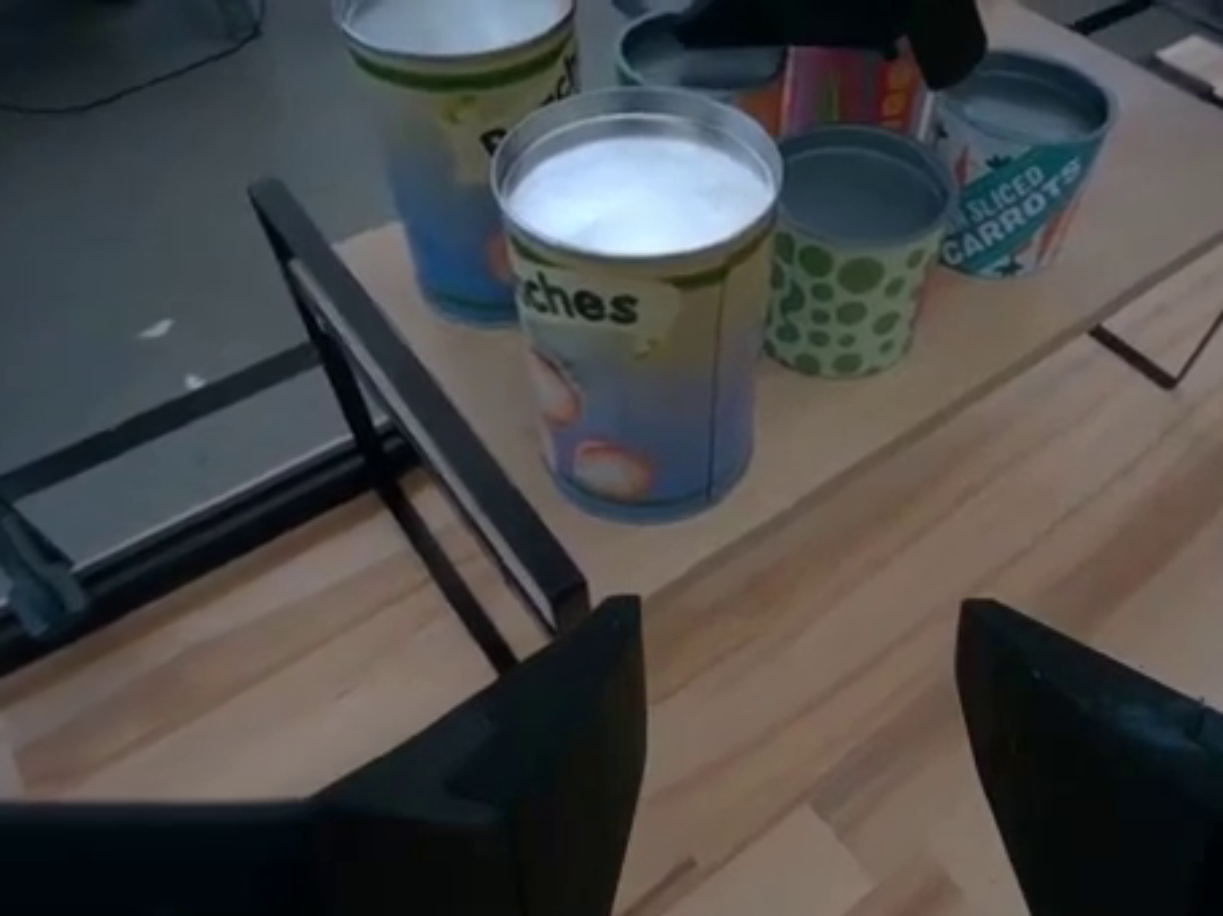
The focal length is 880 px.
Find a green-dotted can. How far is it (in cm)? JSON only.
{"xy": [866, 203], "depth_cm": 27.1}
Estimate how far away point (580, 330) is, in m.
0.20
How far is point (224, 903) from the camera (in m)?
0.04
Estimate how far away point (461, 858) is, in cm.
4.8
